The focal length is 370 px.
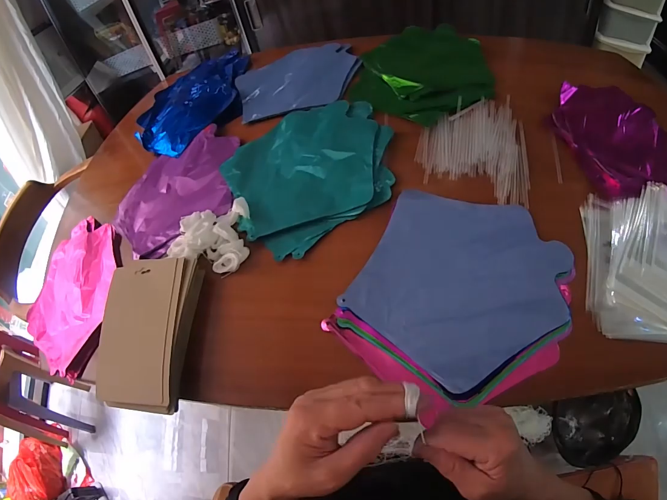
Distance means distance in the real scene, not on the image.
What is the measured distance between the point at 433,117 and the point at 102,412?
1.609m

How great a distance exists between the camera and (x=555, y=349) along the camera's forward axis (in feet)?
1.075

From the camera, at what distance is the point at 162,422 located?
3.816ft

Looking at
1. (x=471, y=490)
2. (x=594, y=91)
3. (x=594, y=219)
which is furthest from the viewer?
(x=594, y=91)

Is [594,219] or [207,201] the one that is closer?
[594,219]

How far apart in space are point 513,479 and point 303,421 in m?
0.166

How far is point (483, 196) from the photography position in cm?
44.4

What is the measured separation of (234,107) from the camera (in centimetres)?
63.8

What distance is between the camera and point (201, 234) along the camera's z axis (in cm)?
44.8

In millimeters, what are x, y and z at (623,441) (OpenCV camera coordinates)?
(730, 490, 635)

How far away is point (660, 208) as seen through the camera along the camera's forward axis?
37.7 centimetres

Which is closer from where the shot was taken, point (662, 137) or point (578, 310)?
point (578, 310)

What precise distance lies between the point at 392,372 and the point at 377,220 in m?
0.189

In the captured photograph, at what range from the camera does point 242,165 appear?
545 mm

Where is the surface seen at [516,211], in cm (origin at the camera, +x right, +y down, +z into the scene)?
(22.5, -5.0, 42.1)

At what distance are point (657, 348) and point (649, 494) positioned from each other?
0.466 meters

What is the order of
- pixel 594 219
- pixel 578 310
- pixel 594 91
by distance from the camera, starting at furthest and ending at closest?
pixel 594 91 → pixel 594 219 → pixel 578 310

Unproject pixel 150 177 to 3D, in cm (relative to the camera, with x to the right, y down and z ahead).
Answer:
(-32.2, -12.8, 58.6)

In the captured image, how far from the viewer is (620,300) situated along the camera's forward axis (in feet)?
1.077

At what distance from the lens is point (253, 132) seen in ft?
1.943

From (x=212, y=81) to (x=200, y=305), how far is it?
0.508 meters

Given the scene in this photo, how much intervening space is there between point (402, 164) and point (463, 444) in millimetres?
371
